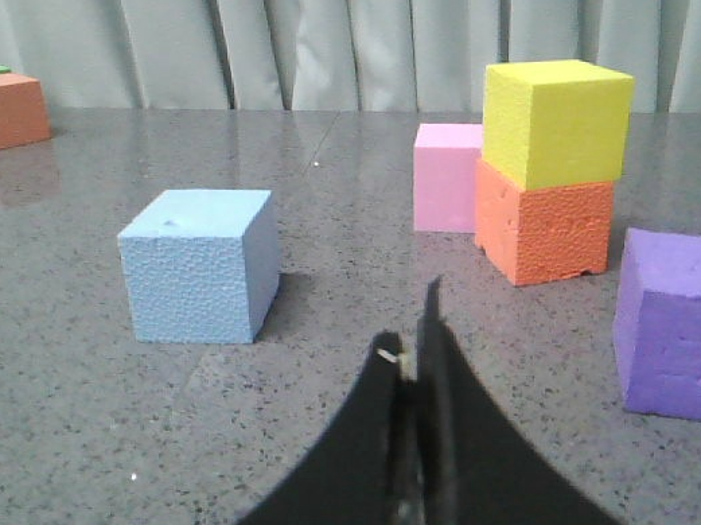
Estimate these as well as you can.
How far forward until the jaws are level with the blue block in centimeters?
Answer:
18.9 cm
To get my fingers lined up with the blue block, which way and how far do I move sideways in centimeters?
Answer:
10.0 cm to the left
